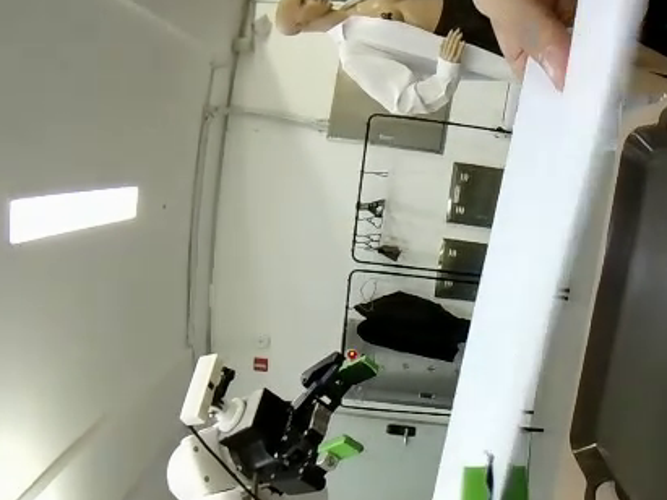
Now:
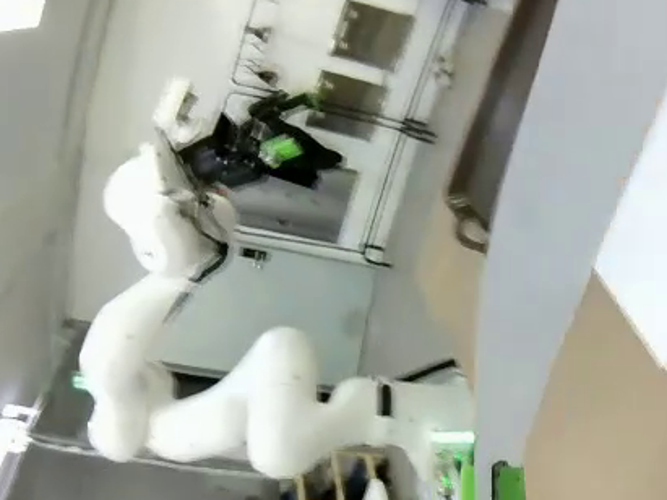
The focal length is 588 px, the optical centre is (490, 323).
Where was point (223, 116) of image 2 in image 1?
[267, 394]
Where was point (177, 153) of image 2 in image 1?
[220, 444]
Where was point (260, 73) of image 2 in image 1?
[380, 249]
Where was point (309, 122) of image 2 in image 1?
[438, 292]
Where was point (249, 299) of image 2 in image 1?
[399, 475]
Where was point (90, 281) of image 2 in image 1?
hidden
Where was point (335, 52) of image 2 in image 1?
[453, 219]
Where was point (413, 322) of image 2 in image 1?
hidden
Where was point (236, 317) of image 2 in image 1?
[387, 493]
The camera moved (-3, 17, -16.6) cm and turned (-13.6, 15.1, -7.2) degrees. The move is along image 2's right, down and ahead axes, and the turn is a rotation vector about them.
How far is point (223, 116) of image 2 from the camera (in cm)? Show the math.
In image 1: (267, 394)
Lens distortion: too large to triangulate
Estimated depth ≈ 64.3 cm
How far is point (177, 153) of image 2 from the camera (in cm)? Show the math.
In image 1: (220, 444)
Lens distortion: too large to triangulate
Estimated depth ≈ 62.8 cm
